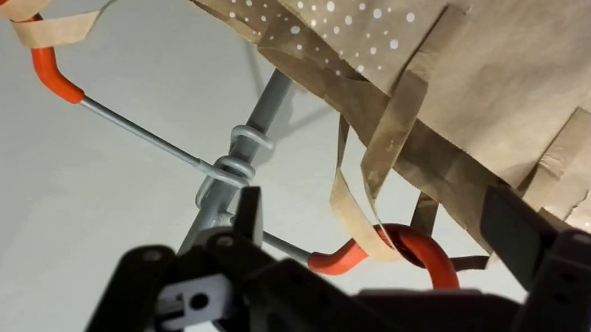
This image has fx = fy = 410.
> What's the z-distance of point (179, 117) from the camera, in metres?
0.66
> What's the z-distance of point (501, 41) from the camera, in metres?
0.25
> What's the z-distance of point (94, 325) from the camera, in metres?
0.08
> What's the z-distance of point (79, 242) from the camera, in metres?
0.61
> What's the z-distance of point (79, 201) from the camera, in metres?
0.63
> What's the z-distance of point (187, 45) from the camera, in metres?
0.70
